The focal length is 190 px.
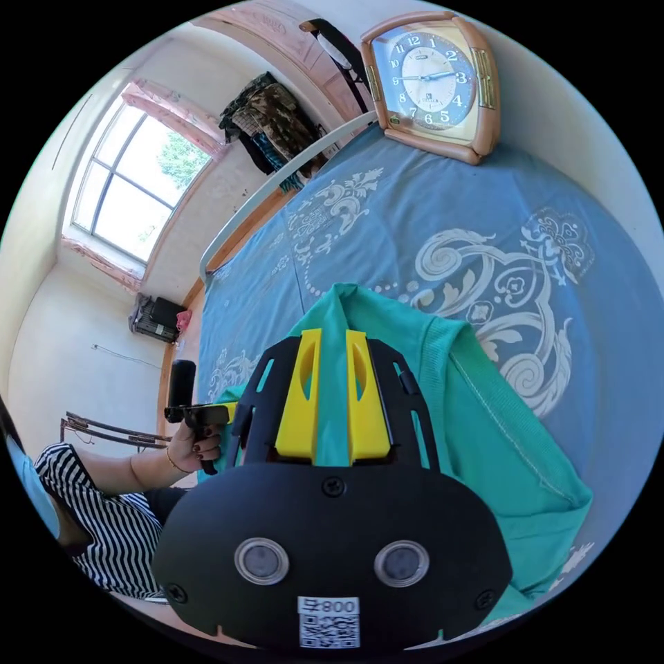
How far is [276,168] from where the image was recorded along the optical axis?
1287mm

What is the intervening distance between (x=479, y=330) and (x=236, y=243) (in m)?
2.911

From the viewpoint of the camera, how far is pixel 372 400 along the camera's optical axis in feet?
0.249

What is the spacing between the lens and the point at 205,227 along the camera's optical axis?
77.11 inches

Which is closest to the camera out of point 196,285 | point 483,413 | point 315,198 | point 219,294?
point 483,413

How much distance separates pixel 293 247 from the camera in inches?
14.54

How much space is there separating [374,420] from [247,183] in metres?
2.639

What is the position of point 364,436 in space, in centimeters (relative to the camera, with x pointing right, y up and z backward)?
(1.1, -3.5, -6.3)

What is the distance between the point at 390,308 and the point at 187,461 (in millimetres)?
378

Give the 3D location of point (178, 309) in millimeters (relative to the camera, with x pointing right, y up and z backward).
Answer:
(-2719, 502, -2717)

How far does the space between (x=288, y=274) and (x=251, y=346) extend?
0.152 meters

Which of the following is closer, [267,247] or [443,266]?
[443,266]

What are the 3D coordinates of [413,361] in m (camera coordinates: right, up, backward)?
(0.074, -0.021, -0.170)

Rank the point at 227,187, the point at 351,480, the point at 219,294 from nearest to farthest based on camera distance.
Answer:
the point at 351,480 < the point at 219,294 < the point at 227,187

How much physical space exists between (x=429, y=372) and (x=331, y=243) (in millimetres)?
259

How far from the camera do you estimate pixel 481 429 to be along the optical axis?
0.402 ft

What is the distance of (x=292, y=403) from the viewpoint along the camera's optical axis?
0.241 feet

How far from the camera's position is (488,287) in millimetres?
153

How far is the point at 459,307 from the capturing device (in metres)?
0.167

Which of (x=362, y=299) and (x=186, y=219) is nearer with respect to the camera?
(x=362, y=299)

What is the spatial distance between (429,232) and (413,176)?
153 mm

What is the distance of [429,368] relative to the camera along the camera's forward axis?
0.516 ft

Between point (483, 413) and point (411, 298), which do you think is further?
point (411, 298)
